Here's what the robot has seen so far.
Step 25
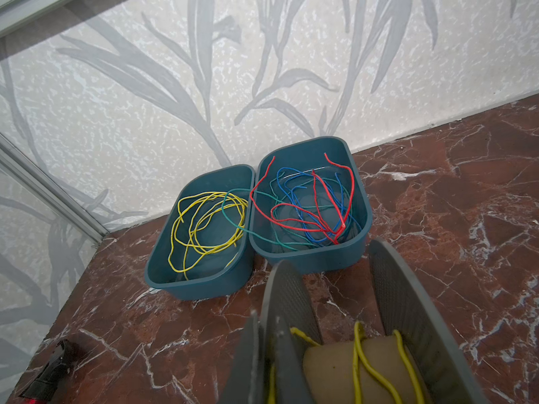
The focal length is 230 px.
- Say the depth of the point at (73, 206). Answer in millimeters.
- Roughly 544 millimetres.
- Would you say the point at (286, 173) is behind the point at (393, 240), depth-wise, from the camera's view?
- Yes.
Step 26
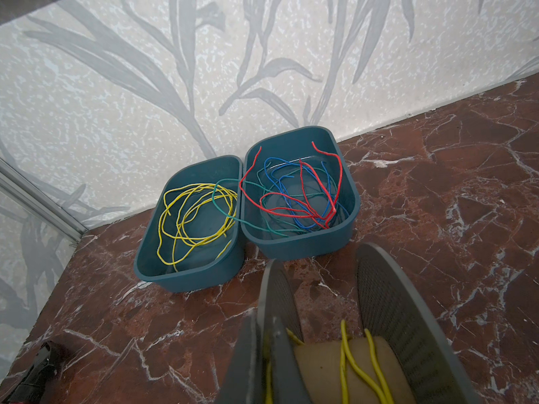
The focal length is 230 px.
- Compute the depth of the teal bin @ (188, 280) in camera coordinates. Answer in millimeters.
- Roughly 308 millimetres.
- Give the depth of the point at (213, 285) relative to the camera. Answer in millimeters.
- Roughly 334 millimetres.
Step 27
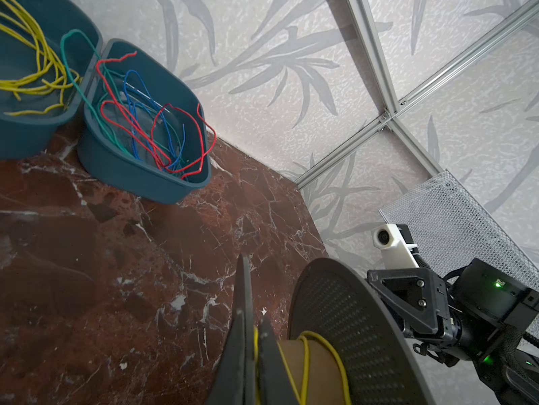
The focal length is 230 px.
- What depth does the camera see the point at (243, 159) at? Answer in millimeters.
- Roughly 613 millimetres.
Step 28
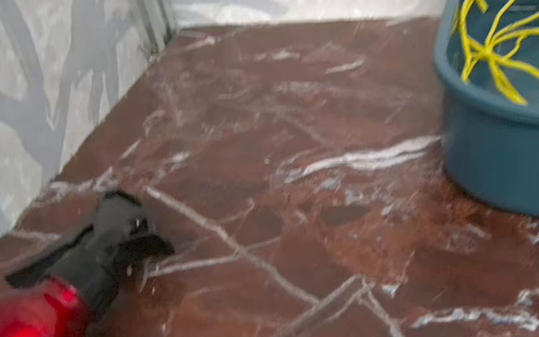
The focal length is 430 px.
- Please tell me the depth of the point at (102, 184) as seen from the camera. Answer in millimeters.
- Roughly 293 millimetres.
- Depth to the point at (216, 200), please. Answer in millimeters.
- Roughly 264 millimetres.
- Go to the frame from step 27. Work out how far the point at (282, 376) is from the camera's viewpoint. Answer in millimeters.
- Roughly 65 millimetres.
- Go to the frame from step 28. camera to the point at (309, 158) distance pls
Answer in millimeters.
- Roughly 278 millimetres.
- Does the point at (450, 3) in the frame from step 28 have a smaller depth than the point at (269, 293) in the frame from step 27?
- Yes.
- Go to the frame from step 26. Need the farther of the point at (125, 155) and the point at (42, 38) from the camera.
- The point at (125, 155).
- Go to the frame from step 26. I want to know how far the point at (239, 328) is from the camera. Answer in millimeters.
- Roughly 295 millimetres.
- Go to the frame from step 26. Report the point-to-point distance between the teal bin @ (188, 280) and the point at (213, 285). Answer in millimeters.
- Roughly 41 millimetres.
